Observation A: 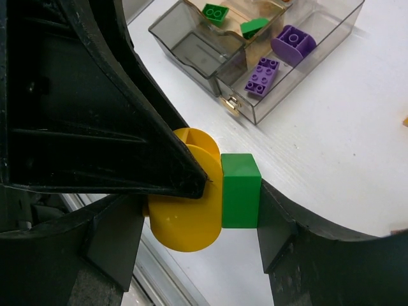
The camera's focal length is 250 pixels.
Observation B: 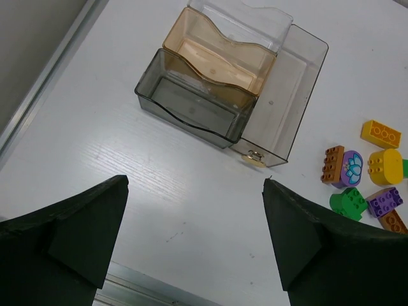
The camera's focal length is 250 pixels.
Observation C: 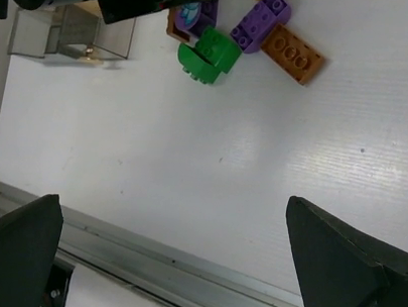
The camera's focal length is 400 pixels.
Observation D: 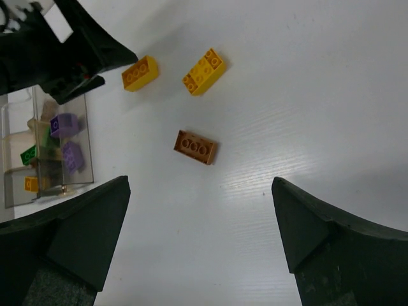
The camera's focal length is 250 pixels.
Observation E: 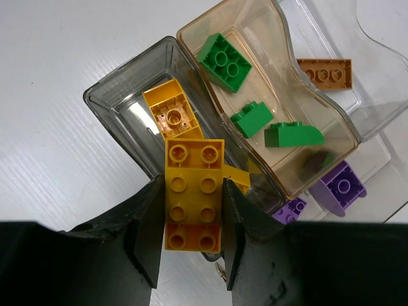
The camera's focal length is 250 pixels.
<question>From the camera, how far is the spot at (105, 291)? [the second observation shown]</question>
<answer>0.350 metres</answer>
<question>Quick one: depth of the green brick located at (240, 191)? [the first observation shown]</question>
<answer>0.126 metres</answer>
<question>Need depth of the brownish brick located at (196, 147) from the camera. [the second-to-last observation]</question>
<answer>0.354 metres</answer>
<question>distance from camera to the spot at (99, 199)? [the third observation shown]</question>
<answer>0.547 metres</answer>
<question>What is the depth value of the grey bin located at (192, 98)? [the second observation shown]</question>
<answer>0.418 metres</answer>
